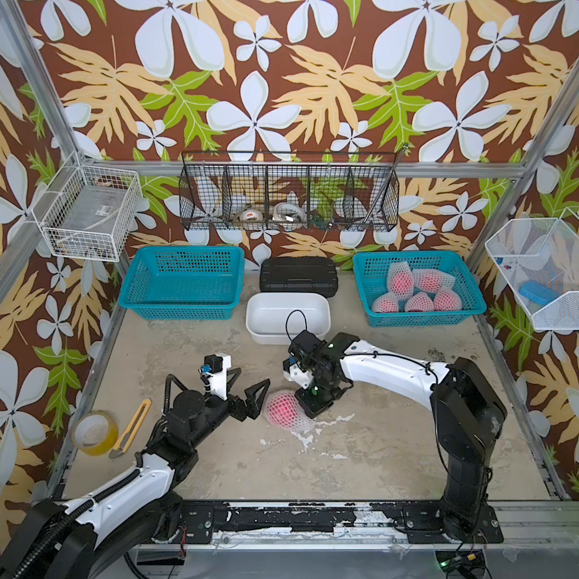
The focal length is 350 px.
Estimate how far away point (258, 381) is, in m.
0.98
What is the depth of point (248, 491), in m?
0.81
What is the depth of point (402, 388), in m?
0.56
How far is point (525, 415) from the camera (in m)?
0.97
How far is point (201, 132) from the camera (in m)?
0.89
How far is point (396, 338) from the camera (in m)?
1.06
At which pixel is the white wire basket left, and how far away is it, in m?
(88, 212), 0.868 m
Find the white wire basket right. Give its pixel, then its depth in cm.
(561, 252), 83.9 cm
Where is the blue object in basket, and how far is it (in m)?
(534, 291), 0.807 m
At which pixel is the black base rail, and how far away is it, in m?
(217, 520), 0.760 m
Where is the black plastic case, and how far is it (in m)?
(277, 273), 1.157 m
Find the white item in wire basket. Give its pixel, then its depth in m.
(283, 212), 1.010 m
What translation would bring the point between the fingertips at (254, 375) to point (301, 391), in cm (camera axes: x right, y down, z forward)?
10.8, 3.1, -2.0
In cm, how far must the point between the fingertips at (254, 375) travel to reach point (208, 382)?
13.6
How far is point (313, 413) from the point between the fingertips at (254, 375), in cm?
15.9
